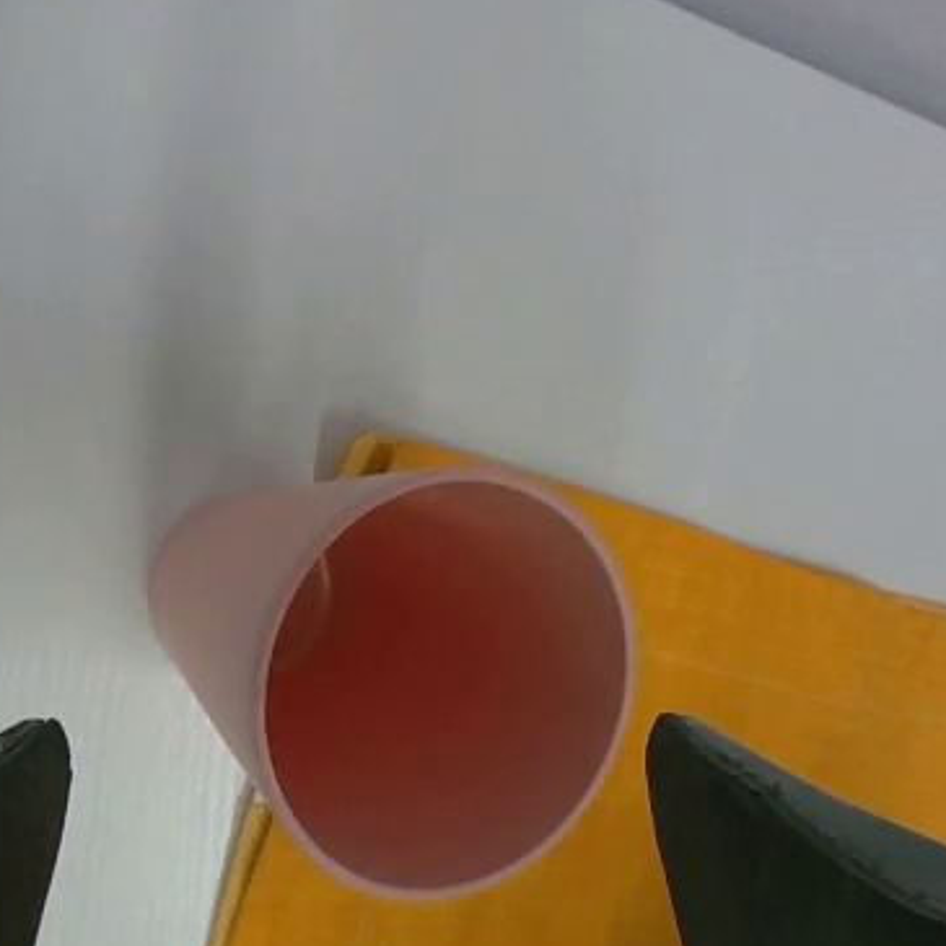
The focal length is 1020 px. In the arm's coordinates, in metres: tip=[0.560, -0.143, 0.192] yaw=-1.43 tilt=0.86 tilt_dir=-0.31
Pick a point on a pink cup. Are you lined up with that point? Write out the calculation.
Pink cup: at (405, 646)
Spot straight below the gripper: (218, 674)
Offset right in the picture: about 0.071 m
Offset up in the picture: about -0.006 m, ignoring height (the point only appears above the landing spot because of the viewpoint)
Picture right, in the arm's axes = (cos(yaw), sin(yaw)) = (cos(-1.43), sin(-1.43)) = (0.140, -0.990)
Picture up, in the arm's axes = (-sin(yaw), cos(yaw)) = (0.990, 0.140)
Move = offset right * picture right + offset up * picture up = 0.071 * (0.140, -0.990) + (-0.006) * (0.990, 0.140) = (0.004, -0.071) m
New position = tip + move = (0.560, -0.143) + (0.004, -0.071) = (0.564, -0.214) m
Distance to move = sqrt(0.004^2 + (-0.071)^2) = 0.071 m
Lined up (within 0.02 m)? 0.071 >= 0.02, so no
